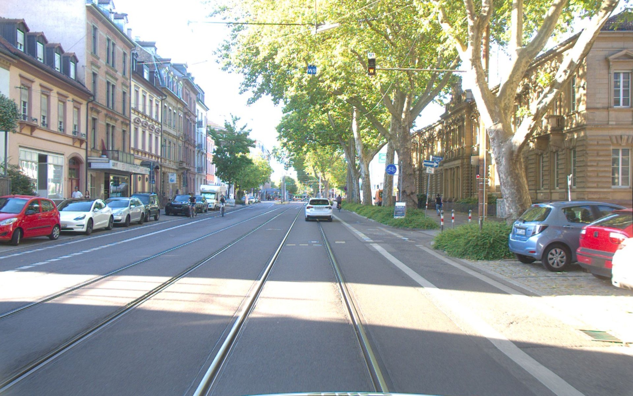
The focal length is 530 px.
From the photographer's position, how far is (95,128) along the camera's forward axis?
40.8m

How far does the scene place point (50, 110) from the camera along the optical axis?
33.0 m

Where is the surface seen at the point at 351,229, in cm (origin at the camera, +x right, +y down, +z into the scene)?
(138, 155, 2484)

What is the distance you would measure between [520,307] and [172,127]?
61567 mm

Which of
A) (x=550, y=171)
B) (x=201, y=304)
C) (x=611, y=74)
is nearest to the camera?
(x=201, y=304)

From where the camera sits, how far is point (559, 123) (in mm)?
33083

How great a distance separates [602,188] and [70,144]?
33511 millimetres

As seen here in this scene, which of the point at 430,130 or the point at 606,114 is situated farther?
the point at 430,130

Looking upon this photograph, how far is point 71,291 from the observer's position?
8558mm

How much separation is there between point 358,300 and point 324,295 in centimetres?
64

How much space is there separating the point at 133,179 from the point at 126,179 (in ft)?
4.37

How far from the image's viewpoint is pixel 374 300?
790 cm

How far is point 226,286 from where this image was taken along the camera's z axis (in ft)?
29.6

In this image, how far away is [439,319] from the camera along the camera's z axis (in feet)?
22.4

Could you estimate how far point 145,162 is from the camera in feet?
172

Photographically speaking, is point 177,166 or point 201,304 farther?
point 177,166

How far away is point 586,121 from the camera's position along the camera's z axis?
3036 cm

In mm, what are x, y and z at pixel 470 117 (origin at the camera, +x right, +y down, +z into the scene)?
(14630, -7221, 52337)

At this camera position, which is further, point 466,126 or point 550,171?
point 466,126

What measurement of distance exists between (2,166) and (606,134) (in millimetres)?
32877

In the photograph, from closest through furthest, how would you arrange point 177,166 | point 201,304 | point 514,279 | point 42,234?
point 201,304
point 514,279
point 42,234
point 177,166

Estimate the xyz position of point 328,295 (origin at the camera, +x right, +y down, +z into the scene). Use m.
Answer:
(0.11, 1.47, 8.16)

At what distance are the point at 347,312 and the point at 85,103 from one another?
3668 centimetres
